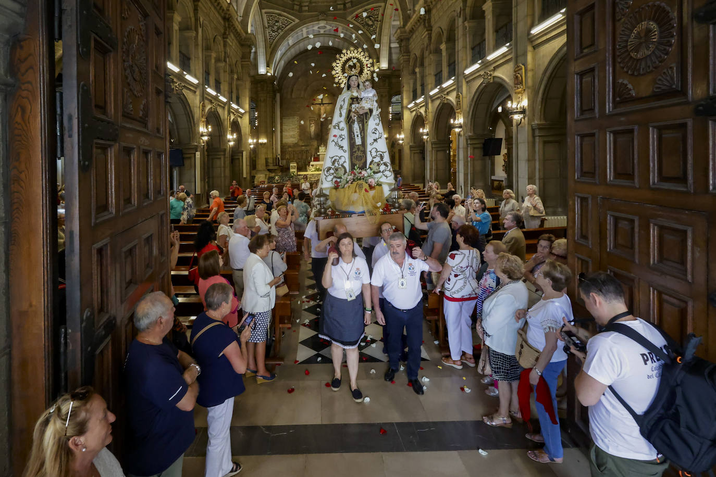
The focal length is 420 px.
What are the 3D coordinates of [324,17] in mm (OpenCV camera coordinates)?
(-2251, -15047, 28422)

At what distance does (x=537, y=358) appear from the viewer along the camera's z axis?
2.99 metres

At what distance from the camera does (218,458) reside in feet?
9.29

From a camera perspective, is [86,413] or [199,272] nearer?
[86,413]

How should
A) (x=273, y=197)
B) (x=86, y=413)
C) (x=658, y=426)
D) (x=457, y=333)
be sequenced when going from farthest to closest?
(x=273, y=197) > (x=457, y=333) > (x=658, y=426) > (x=86, y=413)

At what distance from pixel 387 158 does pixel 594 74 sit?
10.8 feet

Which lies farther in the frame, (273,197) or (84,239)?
(273,197)

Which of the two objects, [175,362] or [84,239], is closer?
[84,239]

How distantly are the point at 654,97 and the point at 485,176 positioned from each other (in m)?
13.8

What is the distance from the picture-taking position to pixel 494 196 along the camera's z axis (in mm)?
18141

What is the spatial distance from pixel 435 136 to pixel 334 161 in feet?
48.6

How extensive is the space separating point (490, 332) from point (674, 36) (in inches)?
91.7

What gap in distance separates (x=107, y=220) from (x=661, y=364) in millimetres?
2746

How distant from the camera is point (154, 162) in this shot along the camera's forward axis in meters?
3.00

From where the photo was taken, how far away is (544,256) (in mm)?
4285

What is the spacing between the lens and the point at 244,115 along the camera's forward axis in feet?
76.5

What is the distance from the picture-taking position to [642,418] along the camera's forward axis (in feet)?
6.35

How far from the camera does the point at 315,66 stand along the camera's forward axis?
33125mm

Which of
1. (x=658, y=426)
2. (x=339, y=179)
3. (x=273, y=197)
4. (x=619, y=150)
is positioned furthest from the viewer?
(x=273, y=197)

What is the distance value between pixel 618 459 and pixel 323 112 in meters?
32.9

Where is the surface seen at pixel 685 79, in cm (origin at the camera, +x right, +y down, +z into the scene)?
(169, -82, 216)

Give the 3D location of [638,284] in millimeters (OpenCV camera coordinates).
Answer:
(1711, 282, 2553)

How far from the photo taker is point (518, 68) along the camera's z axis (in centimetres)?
1129
